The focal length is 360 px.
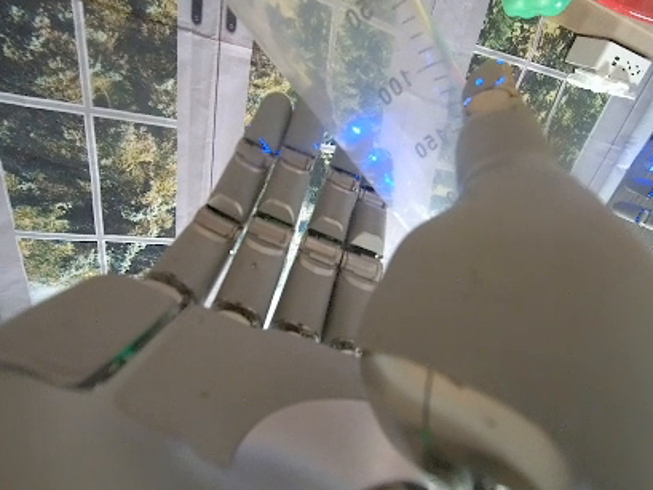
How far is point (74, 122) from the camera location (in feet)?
1.67

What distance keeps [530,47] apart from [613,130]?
0.31 meters

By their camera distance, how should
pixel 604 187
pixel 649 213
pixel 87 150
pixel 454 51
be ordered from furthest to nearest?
1. pixel 604 187
2. pixel 454 51
3. pixel 87 150
4. pixel 649 213

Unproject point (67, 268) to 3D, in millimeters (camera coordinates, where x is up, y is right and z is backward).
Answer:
(-38, -441, -616)

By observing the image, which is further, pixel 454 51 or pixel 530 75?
pixel 530 75

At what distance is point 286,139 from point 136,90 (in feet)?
1.63

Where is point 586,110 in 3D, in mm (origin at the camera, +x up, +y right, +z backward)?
(269, 566, -769)

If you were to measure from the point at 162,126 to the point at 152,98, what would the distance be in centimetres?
3.9

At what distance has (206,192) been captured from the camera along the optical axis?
608mm

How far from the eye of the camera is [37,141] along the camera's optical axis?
20.08 inches

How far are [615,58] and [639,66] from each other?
7.1cm

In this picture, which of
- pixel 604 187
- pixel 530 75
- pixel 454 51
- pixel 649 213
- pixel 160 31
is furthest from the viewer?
pixel 604 187

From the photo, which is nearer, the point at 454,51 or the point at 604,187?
the point at 454,51

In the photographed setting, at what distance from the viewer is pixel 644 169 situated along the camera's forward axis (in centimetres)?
33.4

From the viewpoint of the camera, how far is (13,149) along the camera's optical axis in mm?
508

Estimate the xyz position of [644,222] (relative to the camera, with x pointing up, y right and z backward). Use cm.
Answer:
(2.0, 30.0, -33.3)

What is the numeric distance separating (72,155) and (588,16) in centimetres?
79.1

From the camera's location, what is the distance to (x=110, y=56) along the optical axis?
48.2cm

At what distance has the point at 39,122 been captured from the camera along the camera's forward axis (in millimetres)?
499

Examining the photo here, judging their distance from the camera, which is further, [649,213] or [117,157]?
[117,157]

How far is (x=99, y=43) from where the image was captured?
472 millimetres

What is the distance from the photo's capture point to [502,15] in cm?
60.5

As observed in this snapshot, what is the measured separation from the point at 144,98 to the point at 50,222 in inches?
9.64
